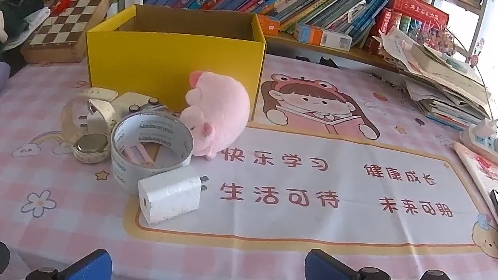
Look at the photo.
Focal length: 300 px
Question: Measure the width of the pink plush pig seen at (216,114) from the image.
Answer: About 74 mm

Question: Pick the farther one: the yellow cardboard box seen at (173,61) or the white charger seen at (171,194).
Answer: The yellow cardboard box

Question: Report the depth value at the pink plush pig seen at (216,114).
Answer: About 321 mm

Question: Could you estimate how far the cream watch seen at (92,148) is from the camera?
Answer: About 324 mm

